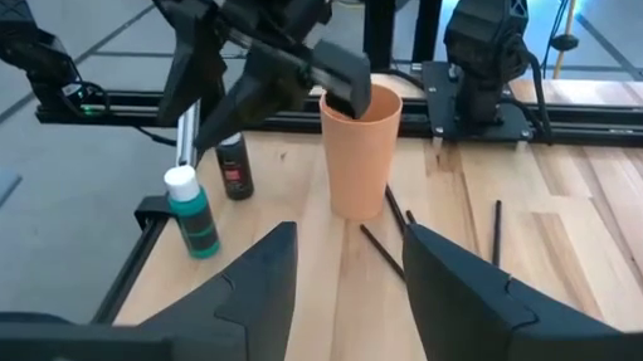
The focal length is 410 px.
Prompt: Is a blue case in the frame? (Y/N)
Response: N

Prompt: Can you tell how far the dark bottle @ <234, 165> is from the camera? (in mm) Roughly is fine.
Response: 437 mm

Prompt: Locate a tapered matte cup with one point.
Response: <359, 149>

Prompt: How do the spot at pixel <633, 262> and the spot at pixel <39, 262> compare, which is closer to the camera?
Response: the spot at pixel <633, 262>

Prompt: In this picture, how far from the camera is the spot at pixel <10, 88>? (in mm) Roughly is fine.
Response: 2374 mm

